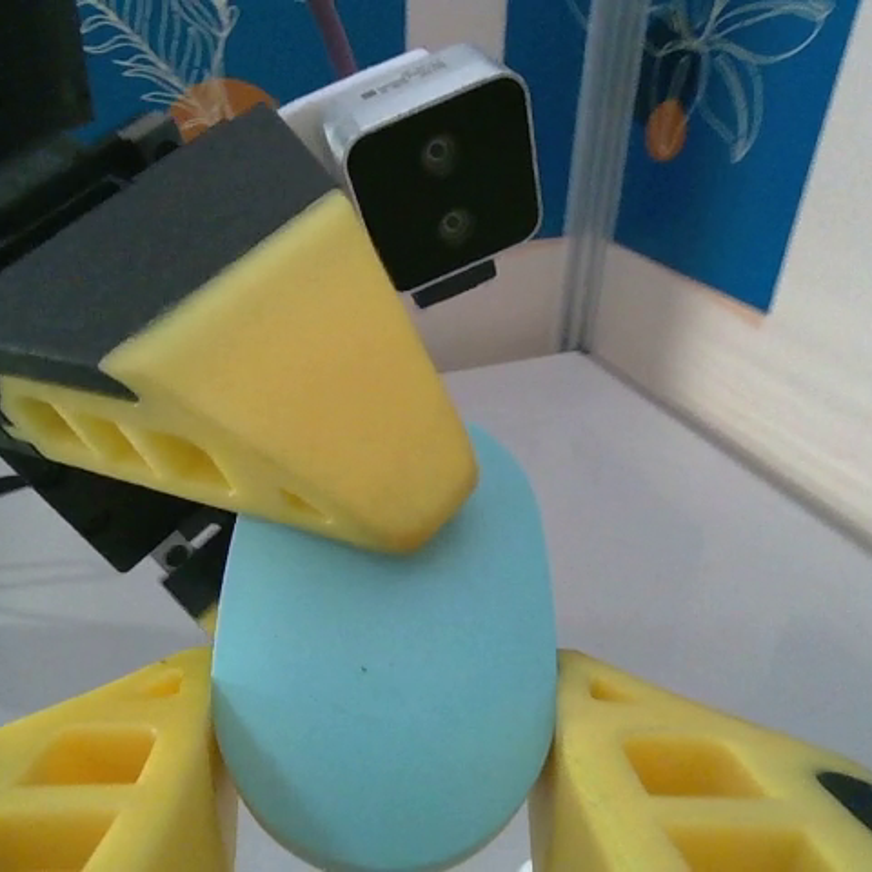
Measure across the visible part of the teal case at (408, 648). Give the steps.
Physical size ~ 3.7 cm
Edges: (215, 648), (554, 648)
Size in the image = 554 - 215 = 339 px
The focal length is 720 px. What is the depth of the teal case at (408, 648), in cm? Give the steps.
Distance from the camera = focal length * physical size / size in the image = 720 * 3.7 / 339 = 7.9 cm
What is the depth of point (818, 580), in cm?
53.6
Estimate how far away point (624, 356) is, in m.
0.867
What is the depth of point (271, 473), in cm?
7.9
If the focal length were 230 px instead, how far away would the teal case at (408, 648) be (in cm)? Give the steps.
Distance from the camera = focal length * physical size / size in the image = 230 * 3.7 / 339 = 2.5 cm
